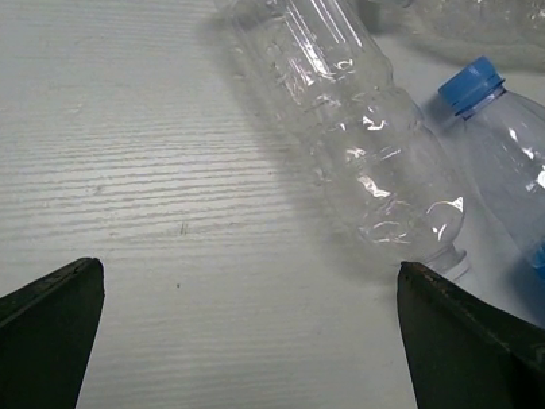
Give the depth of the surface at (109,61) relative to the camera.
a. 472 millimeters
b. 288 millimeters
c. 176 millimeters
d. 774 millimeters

b

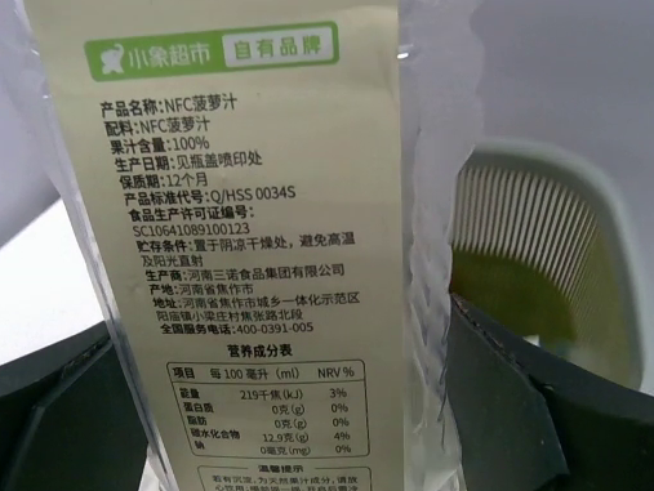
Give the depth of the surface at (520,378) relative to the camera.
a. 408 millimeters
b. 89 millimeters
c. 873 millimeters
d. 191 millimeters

b

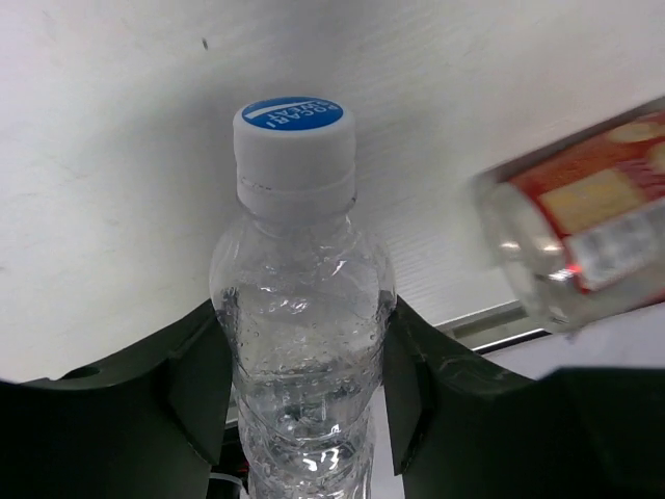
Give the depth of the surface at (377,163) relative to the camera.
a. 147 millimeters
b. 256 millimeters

a

